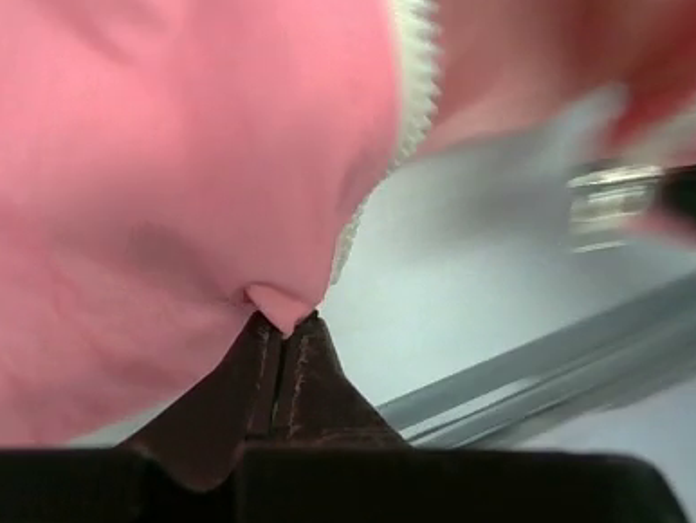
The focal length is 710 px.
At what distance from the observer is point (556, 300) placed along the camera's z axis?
32.4 cm

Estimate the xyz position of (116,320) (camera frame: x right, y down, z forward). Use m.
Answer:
(-0.067, 0.017, 0.202)

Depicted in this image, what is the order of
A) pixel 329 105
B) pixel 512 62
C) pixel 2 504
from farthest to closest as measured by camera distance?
pixel 512 62, pixel 329 105, pixel 2 504

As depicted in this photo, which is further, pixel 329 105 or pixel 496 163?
pixel 496 163

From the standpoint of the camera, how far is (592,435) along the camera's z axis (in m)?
0.350

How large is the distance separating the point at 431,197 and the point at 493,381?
0.299ft

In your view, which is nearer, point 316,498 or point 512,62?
point 316,498

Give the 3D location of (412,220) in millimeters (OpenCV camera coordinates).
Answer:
(25, -16, 287)

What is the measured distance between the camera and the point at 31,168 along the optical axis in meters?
0.183

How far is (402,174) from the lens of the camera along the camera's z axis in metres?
0.282

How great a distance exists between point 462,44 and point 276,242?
11.0cm

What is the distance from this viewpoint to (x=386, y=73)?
16.0 cm

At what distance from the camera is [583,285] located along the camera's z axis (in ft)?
1.079

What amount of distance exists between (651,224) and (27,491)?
0.186 m

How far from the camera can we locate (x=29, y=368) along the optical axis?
0.699ft

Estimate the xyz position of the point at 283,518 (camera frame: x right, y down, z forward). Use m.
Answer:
(-0.003, 0.012, 0.033)

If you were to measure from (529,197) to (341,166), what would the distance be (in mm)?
170

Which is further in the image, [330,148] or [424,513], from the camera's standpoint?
[330,148]

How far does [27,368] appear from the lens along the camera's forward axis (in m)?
0.213

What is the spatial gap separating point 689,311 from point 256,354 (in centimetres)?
30.4

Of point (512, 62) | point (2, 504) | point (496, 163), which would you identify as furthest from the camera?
point (496, 163)

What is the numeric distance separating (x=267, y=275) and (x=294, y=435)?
7.5 centimetres

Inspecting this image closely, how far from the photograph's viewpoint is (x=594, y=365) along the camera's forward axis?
341 mm
